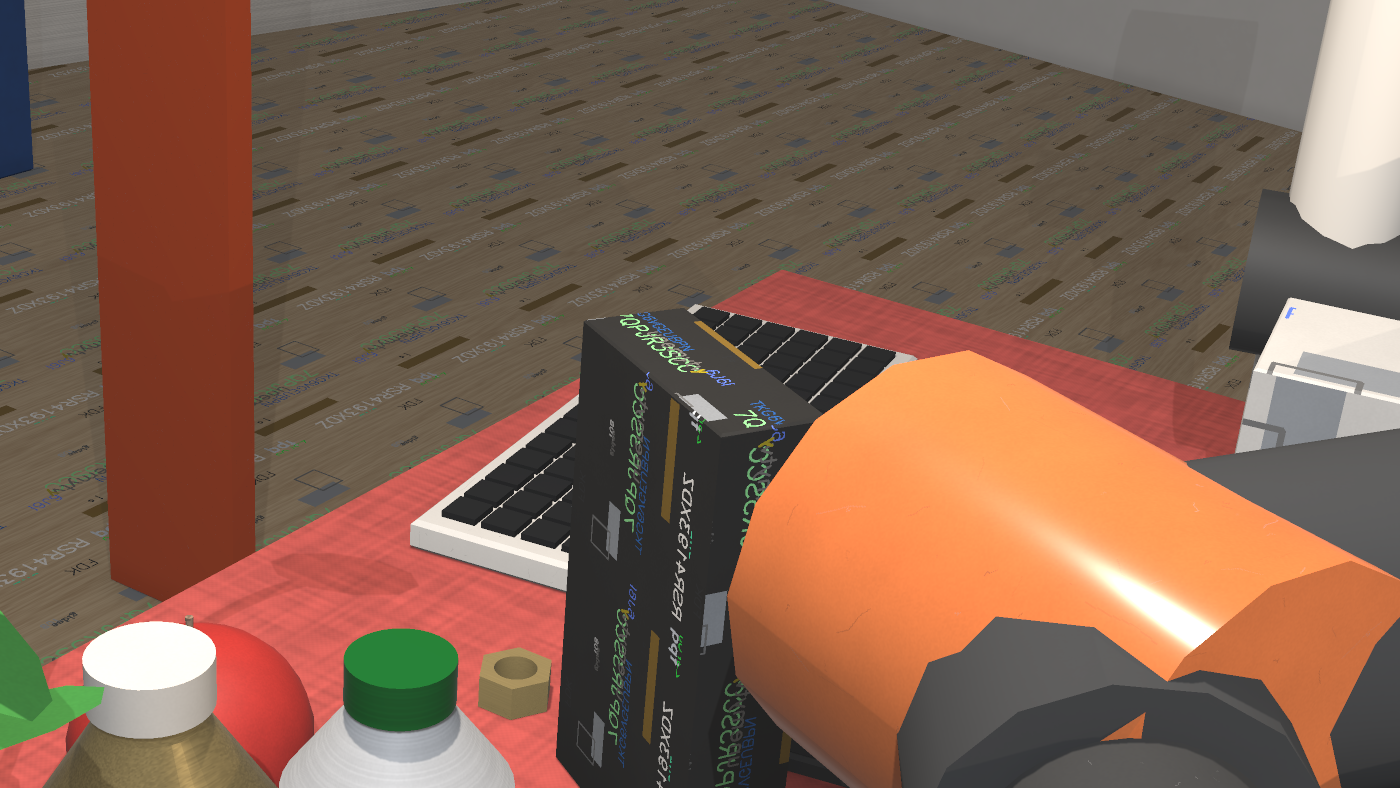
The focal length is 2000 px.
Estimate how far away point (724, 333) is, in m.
1.056
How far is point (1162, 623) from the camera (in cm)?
38.8
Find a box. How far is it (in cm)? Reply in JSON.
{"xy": [666, 556], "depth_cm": 62.0}
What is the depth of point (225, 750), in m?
0.474
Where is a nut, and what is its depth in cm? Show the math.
Position in the image: (514, 683)
Edges: (479, 681), (549, 685)
Size in the image = sqrt((549 - 479)^2 + (685 - 681)^2) = 70 px
Physical size ≈ 2.6 cm
Distance from the camera = focal length * physical size / size in the image = 2000 * 2.6 / 70 = 74.3 cm
